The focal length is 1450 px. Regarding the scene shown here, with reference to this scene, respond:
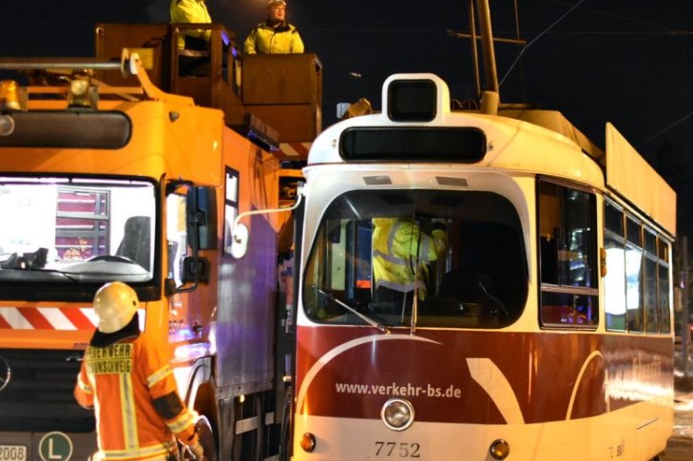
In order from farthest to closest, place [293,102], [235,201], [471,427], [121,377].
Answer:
[293,102] → [235,201] → [471,427] → [121,377]

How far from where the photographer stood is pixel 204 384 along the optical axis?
10.2 metres

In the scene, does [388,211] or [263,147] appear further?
[263,147]

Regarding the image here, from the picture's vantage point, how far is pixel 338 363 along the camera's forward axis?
367 inches

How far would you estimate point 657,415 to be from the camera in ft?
45.5

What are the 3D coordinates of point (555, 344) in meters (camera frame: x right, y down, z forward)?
(1.35, 0.73, 9.42)

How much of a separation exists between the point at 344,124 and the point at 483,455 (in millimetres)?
2337

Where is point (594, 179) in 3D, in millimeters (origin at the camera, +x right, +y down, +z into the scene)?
(1722, -357, 10138)

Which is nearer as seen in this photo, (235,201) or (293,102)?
(235,201)

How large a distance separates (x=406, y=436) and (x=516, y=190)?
5.68 ft

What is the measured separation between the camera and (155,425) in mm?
7777

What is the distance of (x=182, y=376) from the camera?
9592 mm

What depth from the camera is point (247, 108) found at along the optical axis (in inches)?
543

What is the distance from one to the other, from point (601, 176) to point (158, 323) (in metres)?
3.35

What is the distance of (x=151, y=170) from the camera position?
966 cm

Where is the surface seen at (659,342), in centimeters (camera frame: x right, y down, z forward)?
(294, 105, 1377)

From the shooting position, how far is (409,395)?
9.20 meters

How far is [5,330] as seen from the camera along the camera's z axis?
9.22 m

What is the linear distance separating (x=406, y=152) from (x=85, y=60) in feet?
7.45

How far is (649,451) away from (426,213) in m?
5.02

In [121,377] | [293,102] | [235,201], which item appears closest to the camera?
[121,377]

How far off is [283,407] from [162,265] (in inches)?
137
